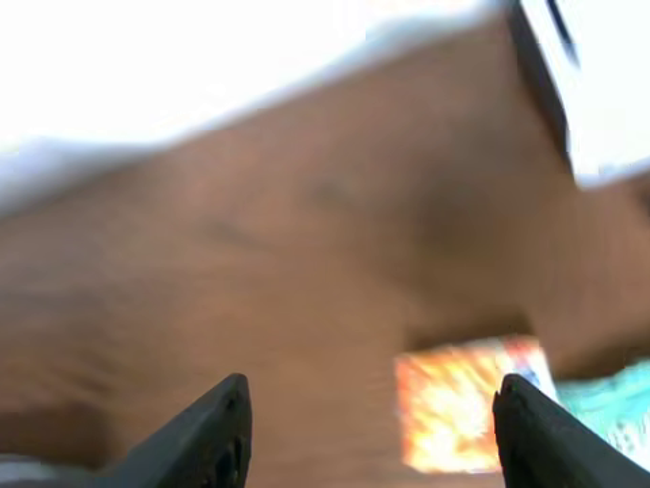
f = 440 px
**Range to the scanner at (649, 82)?**
19.5 cm

**Quick one: depth of point (44, 26)?**
27.4 cm

**Distance of point (444, 233) from the lens?**
27.8 cm

**How much distance separates the camera from point (387, 136)?**
31.8 cm

**the depth at the small orange packet at (466, 405)?**
21.6 cm

**Of the two, point (56, 160) and point (332, 175), which is closest to the camera?**
point (332, 175)

